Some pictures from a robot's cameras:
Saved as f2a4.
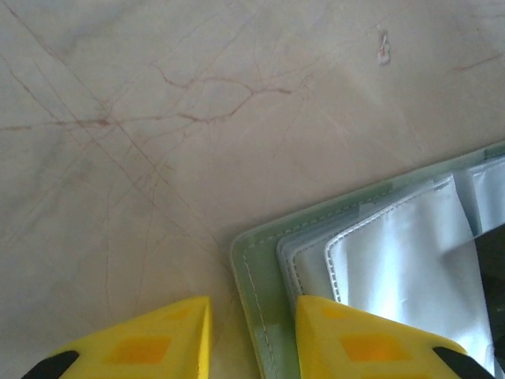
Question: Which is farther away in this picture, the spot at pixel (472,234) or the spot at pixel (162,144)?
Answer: The spot at pixel (472,234).

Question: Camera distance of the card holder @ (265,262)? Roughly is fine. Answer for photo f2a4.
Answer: ~10cm.

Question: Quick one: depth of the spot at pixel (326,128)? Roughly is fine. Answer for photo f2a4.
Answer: ~11cm.

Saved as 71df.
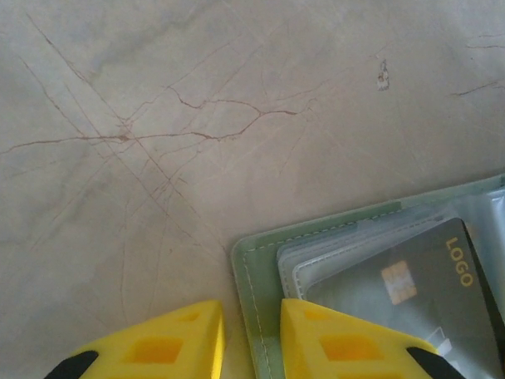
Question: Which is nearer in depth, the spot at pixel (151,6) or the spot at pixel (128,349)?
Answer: The spot at pixel (128,349).

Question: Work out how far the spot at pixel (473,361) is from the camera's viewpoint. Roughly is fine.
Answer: ~11cm.

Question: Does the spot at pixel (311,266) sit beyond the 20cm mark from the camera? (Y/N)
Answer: N.

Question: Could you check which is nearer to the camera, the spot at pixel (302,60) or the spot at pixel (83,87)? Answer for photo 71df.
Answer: The spot at pixel (83,87).

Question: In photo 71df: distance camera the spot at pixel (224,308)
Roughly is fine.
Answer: ~9cm.

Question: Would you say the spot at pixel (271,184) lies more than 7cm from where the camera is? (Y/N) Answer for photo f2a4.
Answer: Y.

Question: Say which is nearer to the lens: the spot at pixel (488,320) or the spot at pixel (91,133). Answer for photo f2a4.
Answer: The spot at pixel (91,133).

